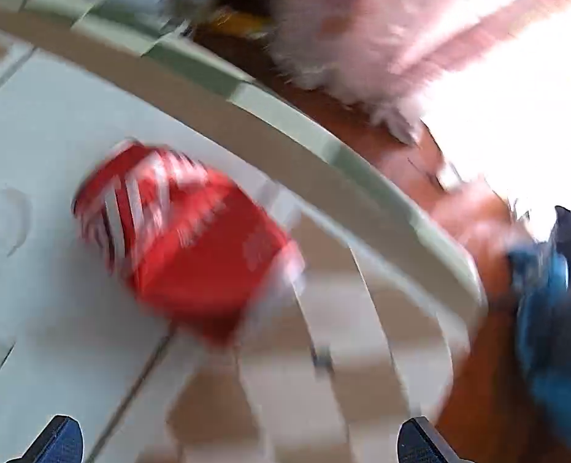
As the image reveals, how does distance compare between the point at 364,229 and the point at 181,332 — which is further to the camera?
the point at 364,229

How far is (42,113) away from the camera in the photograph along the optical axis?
0.224 m

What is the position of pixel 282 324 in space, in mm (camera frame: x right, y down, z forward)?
(-2, 57, 226)

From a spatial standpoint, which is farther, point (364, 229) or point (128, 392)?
point (364, 229)

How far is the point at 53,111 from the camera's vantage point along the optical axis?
22.7 centimetres

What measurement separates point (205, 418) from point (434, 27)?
729 mm

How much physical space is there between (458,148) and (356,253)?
2.461 feet

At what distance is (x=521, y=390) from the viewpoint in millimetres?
817

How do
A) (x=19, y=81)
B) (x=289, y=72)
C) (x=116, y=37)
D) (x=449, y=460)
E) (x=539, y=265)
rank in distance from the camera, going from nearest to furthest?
1. (x=449, y=460)
2. (x=19, y=81)
3. (x=116, y=37)
4. (x=539, y=265)
5. (x=289, y=72)

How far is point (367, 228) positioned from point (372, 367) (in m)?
0.096

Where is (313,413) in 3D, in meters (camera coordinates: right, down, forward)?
(0.019, 0.110, 0.213)

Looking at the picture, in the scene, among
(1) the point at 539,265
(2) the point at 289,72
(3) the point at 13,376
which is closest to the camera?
(3) the point at 13,376

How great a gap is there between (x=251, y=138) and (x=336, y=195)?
0.071m

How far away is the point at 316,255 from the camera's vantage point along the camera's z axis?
0.247m

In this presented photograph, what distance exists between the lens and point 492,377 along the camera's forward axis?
794mm

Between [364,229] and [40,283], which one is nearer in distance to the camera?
[40,283]

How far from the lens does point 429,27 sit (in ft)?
2.002

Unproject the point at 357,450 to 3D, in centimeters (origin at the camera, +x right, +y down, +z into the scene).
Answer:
(5.1, 13.9, 21.3)

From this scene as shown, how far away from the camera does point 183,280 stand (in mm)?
168

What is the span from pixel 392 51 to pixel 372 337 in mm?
661

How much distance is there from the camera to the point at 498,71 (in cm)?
61.4

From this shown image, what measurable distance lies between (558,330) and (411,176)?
494 mm

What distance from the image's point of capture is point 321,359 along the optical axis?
0.226 m
